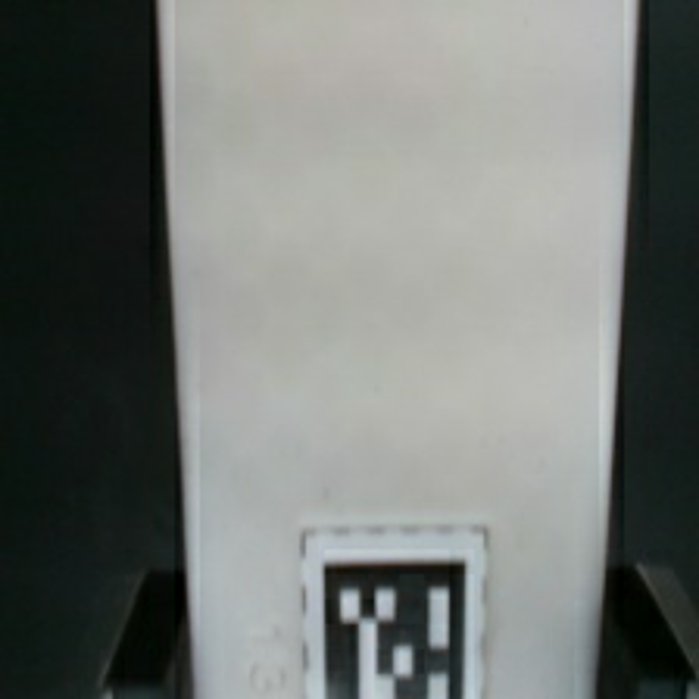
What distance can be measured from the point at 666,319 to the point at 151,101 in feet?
0.802

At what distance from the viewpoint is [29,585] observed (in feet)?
0.851

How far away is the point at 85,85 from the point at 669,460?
0.293 metres

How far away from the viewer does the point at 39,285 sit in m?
0.240

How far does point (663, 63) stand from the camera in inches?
8.45

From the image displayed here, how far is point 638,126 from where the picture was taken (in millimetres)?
218

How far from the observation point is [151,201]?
9.08 inches

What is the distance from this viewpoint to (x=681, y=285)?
0.751ft

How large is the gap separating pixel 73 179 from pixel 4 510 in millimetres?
107

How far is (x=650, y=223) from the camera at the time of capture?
22.5 centimetres

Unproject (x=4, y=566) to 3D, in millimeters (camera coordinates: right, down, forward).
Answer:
(-184, 66, 259)

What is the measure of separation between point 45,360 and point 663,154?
29.6 centimetres

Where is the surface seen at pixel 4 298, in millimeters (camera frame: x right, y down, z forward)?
(-172, -13, 242)

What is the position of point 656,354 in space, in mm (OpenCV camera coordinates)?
(143, 3, 234)

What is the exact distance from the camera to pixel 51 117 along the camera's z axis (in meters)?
0.228

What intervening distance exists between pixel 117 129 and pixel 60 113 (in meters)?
0.027

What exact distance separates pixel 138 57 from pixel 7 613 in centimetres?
18.1

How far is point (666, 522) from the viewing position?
244 mm
